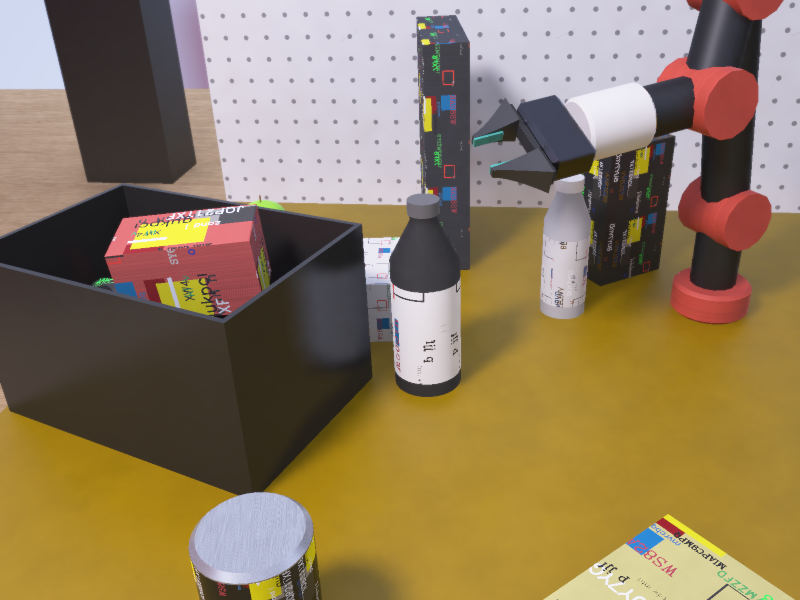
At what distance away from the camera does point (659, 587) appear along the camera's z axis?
54.4 centimetres

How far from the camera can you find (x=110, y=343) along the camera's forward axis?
65.0 cm

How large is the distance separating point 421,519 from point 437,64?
516 millimetres

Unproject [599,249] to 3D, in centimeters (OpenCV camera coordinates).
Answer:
(23.9, -6.0, 94.4)

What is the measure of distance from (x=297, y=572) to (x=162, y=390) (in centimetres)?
24.6

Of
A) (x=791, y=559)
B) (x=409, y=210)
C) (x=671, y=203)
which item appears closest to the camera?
(x=791, y=559)

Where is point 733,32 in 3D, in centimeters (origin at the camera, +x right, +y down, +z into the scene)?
(30.1, -24.1, 71.1)

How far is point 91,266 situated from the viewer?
0.83m

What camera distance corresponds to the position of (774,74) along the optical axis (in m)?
1.14

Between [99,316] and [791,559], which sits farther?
[99,316]

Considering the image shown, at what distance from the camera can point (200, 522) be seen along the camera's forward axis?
1.571 ft

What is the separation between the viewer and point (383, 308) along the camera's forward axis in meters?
0.85

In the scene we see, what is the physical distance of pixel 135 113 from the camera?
3.59 metres

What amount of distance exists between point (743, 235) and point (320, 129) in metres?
0.70

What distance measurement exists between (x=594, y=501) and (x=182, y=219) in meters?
0.43

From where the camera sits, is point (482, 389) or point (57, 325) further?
point (482, 389)

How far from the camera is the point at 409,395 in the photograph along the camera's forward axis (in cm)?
77.7
